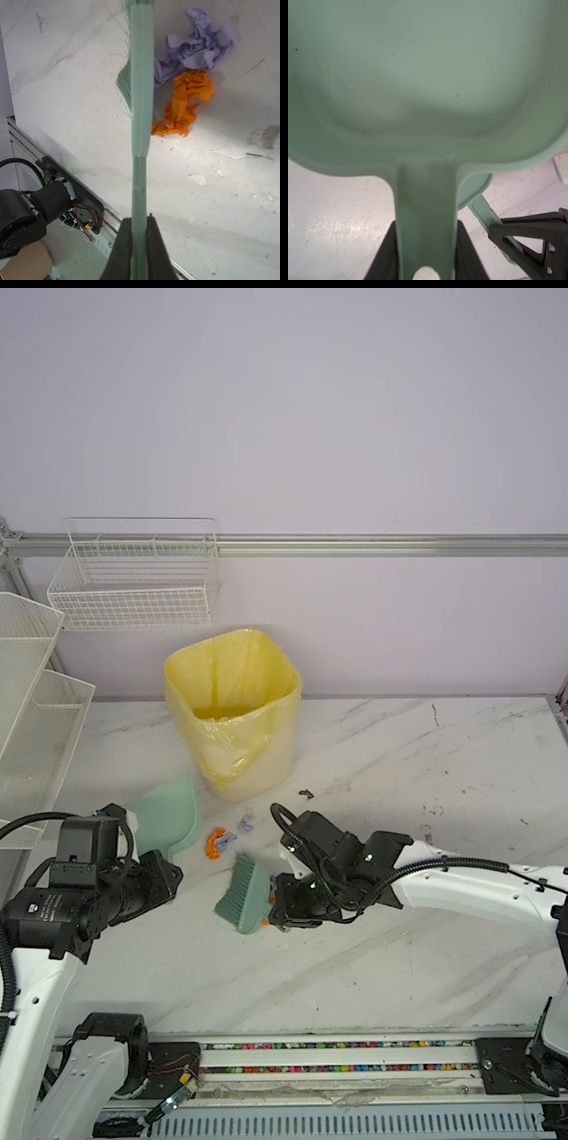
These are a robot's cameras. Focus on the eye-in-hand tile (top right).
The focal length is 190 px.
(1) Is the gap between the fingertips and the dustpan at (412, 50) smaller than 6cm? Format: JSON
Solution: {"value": false}
